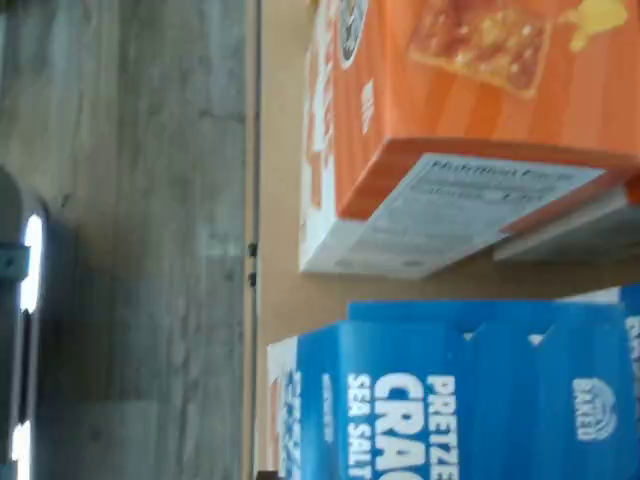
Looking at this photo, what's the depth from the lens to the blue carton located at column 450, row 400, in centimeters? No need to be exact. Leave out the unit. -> 13
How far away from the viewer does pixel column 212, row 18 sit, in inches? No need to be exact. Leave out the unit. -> 45
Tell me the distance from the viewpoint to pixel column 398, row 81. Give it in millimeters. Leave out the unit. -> 147
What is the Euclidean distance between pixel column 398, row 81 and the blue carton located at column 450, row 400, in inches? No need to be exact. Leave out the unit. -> 3
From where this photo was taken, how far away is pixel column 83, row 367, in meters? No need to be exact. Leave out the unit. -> 0.99
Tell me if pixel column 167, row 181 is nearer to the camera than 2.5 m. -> Yes
